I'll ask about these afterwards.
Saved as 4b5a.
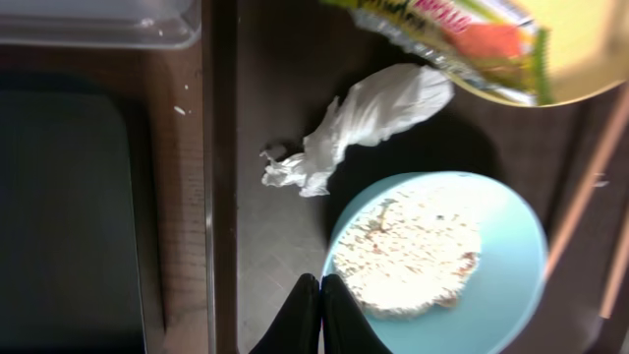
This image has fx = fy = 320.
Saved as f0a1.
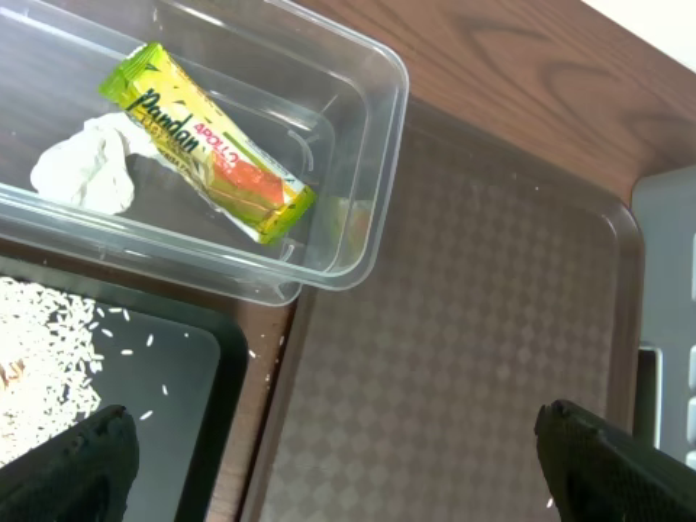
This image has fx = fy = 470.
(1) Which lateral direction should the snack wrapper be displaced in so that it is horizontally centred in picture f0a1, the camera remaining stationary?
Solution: Right.
